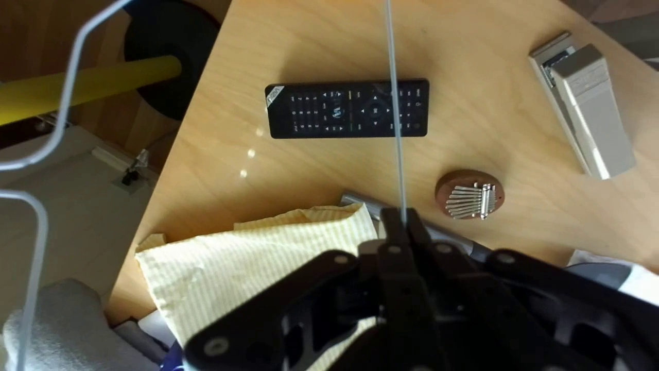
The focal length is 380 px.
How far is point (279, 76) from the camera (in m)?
0.401
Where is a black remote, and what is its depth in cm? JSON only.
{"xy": [347, 126], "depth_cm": 38.4}
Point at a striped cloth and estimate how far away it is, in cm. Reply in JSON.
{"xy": [246, 263], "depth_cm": 48.1}
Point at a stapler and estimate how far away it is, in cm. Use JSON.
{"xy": [591, 102], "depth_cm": 31.1}
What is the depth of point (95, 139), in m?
1.384
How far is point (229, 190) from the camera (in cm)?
47.1
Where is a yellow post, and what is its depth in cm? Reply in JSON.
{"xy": [102, 85], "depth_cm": 87.0}
